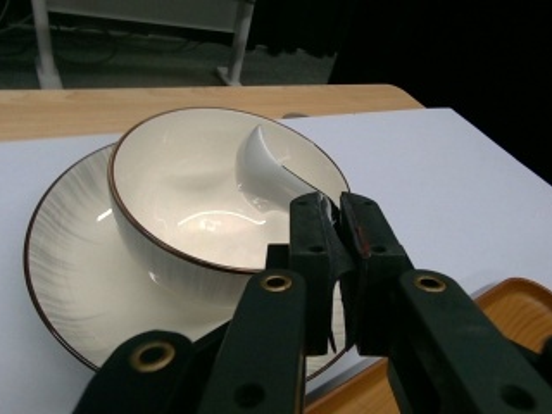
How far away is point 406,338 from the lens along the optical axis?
6.9 centimetres

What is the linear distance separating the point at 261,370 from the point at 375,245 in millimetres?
41

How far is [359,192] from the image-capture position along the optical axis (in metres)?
0.293

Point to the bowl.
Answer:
[187, 190]

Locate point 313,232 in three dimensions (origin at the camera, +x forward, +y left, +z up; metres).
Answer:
(0.088, -0.009, -0.006)

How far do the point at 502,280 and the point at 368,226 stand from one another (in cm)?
27.8

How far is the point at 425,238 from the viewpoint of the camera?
0.955 ft

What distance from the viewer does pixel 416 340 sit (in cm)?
6.1

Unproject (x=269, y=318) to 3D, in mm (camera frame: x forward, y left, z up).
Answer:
(61, 1, -18)

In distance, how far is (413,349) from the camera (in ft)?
0.217

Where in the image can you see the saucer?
(64, 259)

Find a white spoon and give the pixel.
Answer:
[264,164]

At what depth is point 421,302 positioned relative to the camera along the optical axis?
6.4 cm

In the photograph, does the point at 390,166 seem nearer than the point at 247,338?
No

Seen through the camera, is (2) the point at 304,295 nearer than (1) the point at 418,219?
Yes

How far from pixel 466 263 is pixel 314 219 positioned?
25.2 centimetres

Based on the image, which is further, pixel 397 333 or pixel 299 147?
pixel 299 147

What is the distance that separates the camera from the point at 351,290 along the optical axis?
0.279ft

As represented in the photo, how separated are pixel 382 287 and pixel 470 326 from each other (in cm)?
2.3

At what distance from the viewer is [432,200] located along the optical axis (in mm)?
331
